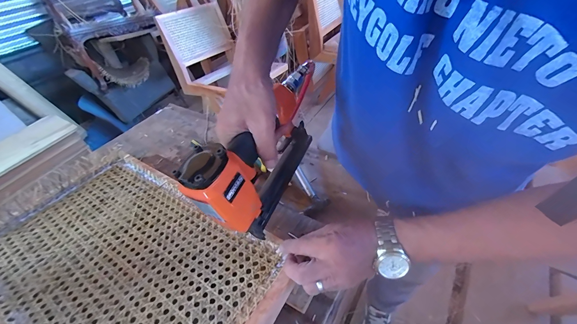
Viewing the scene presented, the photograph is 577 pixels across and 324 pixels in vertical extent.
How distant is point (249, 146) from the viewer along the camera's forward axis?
0.328m

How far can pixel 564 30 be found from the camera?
14.2 cm

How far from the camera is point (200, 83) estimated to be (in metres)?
1.831

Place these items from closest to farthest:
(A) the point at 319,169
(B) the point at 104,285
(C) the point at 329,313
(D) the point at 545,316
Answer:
1. (B) the point at 104,285
2. (C) the point at 329,313
3. (A) the point at 319,169
4. (D) the point at 545,316

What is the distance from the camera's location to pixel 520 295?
997mm

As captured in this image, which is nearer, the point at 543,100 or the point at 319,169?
the point at 543,100

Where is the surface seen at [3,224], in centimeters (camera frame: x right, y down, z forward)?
(-47.8, 10.5, 44.5)

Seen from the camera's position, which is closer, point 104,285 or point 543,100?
point 543,100

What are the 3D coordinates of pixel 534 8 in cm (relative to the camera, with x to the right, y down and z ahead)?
(13.3, -8.3, 14.4)

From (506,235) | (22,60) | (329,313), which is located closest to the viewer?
(506,235)

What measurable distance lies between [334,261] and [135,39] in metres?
2.234

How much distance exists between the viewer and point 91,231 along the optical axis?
0.436 meters

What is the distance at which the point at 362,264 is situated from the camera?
0.335 m

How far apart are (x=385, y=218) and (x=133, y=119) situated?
7.378 feet

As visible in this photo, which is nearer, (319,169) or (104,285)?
(104,285)

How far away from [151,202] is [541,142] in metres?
0.525

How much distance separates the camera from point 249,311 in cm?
32.9

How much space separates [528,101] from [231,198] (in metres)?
0.262

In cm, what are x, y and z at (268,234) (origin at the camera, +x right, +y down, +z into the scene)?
(-3.0, 10.9, 39.9)

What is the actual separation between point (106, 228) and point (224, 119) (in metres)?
0.297

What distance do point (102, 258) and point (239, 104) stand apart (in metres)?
0.319

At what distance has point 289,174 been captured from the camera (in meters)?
0.417

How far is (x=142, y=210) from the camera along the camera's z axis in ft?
1.525
